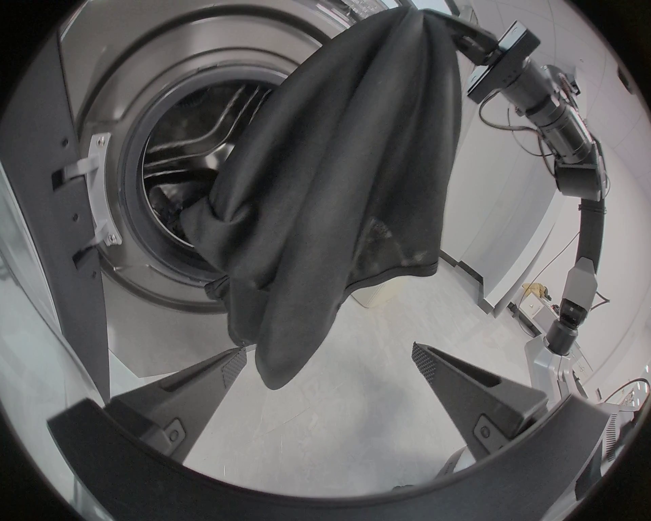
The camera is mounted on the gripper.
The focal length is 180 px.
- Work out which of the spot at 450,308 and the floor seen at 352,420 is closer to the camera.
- the floor seen at 352,420
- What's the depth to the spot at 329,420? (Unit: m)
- 0.375 m
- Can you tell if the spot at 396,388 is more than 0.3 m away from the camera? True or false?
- true
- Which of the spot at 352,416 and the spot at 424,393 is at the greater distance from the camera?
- the spot at 424,393
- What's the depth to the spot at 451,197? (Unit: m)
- 1.819 m
